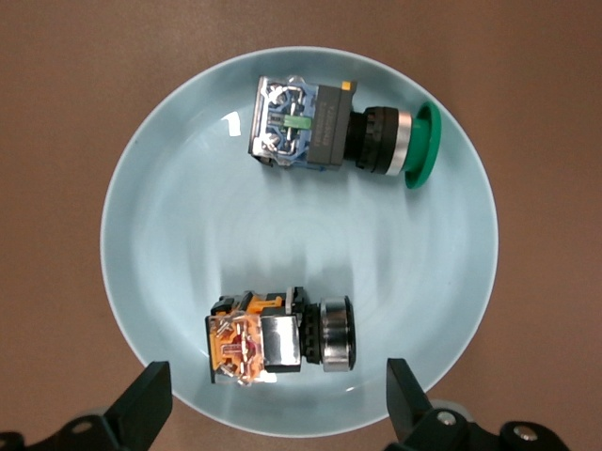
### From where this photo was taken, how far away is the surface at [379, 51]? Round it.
roughly 18 cm

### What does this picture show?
Two push-button style electrical parts, one with a green cap and one with an orange body, lie on a light blue plate on a brown surface, with black gripper fingers at the bottom.

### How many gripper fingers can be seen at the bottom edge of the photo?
There are two gripper fingers.

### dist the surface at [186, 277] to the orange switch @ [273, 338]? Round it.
roughly 6 cm

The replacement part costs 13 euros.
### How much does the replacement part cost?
13 euros

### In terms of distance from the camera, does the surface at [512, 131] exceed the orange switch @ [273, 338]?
yes

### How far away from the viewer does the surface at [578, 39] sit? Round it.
roughly 18 cm

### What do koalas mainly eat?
Koalas mainly eat eucalyptus leaves.

